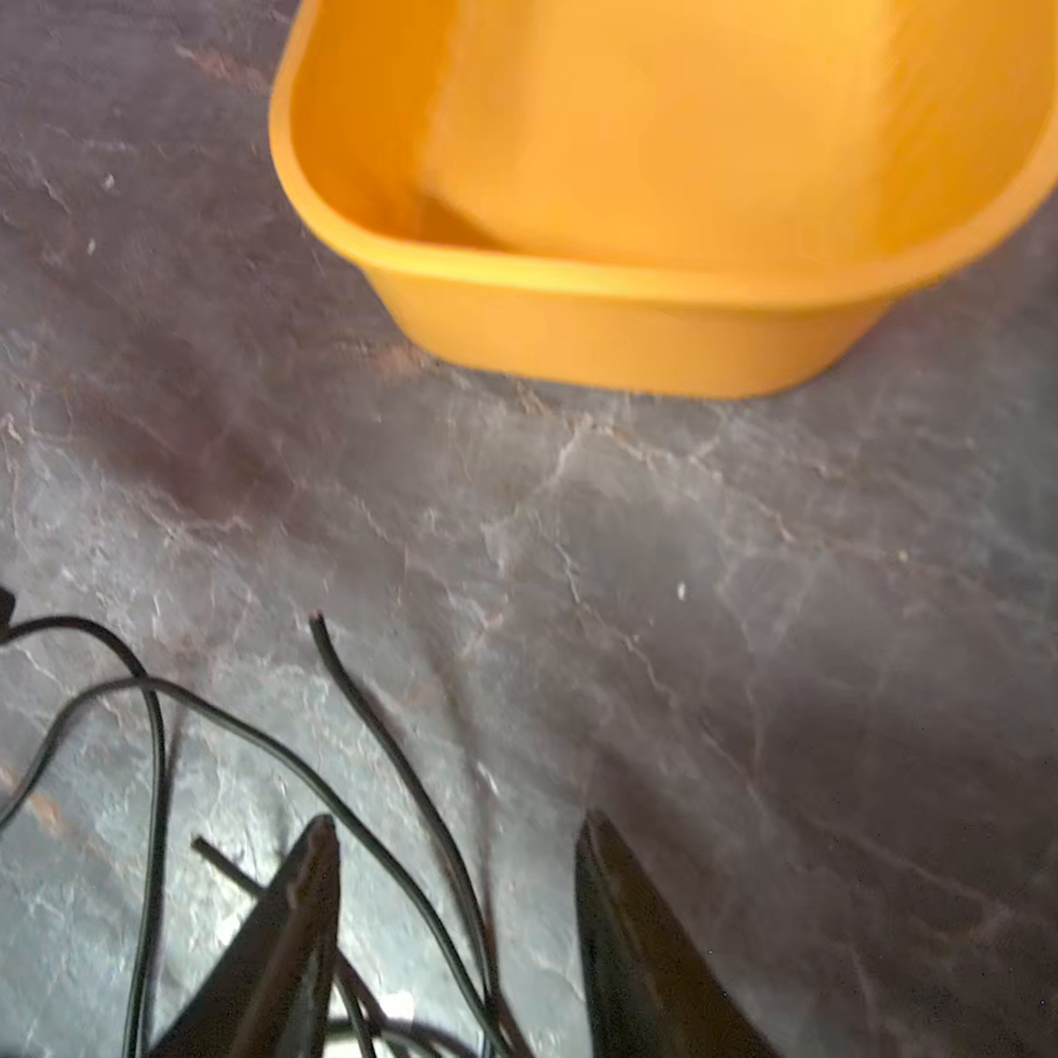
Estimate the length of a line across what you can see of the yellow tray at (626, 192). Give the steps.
True size ≈ 14.2 cm
Opposite edges: (290, 198), (1043, 198)
Apparent size = 1043 − 290 = 753 px
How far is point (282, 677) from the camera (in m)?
0.175
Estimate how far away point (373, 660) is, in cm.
17.1
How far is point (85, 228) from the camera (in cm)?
24.1
